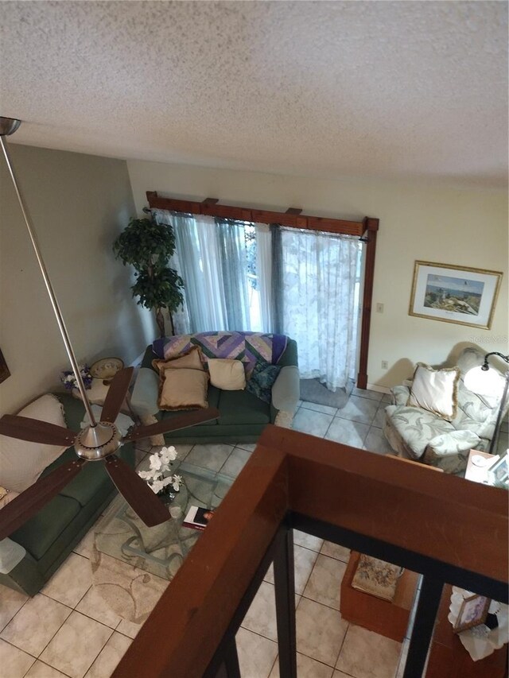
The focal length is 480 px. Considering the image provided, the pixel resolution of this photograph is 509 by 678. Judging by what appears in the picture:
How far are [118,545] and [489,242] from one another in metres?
3.81

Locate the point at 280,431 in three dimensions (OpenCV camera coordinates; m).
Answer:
(0.04, 0.14, 0.74)

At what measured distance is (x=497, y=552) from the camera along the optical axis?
2.03 ft

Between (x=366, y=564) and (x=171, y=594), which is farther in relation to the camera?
(x=366, y=564)

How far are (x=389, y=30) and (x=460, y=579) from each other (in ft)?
2.23

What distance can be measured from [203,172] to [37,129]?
319 centimetres

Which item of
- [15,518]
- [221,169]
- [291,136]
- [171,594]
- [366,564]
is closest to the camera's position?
[171,594]

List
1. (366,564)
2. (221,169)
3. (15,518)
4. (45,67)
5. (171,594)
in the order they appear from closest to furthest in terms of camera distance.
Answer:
(171,594), (45,67), (15,518), (366,564), (221,169)

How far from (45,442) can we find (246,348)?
2.73m

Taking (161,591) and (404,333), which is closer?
(161,591)

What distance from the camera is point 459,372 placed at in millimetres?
4320

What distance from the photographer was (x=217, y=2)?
414mm

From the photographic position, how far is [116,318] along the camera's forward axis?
542 cm

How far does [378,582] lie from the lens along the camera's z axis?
119 inches

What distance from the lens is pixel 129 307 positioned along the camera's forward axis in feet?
18.5

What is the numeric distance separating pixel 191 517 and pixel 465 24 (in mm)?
3652

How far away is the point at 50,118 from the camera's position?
4.39ft

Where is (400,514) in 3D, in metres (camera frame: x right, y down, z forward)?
(0.20, 0.24, 0.67)

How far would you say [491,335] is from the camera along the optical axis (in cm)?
436

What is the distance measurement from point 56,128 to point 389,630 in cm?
339

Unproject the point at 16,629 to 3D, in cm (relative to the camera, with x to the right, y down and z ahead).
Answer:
(-168, 205, 341)

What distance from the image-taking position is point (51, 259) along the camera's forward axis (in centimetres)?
447

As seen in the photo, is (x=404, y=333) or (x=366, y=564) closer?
(x=366, y=564)
